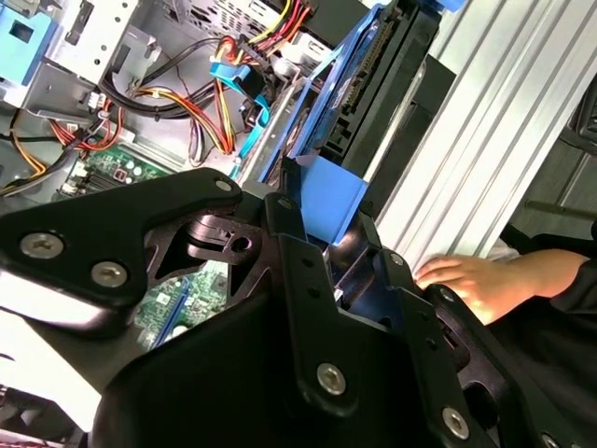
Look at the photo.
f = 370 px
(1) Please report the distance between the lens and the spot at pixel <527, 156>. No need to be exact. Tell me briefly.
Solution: Around 51 centimeters.
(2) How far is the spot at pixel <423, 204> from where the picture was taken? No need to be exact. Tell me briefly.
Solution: 49 centimeters, roughly.
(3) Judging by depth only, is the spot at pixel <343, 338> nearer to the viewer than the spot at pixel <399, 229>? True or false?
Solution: true
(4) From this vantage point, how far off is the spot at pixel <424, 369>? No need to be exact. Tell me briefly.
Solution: 8 centimeters or so.
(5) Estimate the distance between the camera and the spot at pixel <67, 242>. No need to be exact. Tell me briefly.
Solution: Looks like 7 centimeters.
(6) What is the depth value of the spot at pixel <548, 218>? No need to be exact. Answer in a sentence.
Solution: The camera is 145 centimeters from the spot at pixel <548, 218>.
